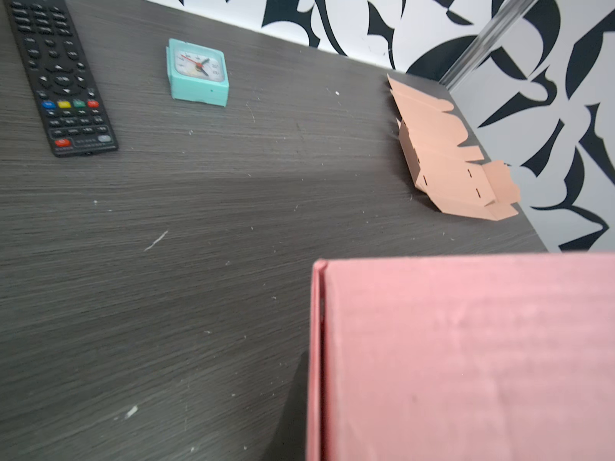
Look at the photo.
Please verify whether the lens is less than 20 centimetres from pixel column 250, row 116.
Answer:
No.
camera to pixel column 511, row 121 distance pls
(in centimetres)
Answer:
58.4 centimetres.
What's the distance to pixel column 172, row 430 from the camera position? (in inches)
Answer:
7.4 inches.
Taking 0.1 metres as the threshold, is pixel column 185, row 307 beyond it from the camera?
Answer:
Yes.
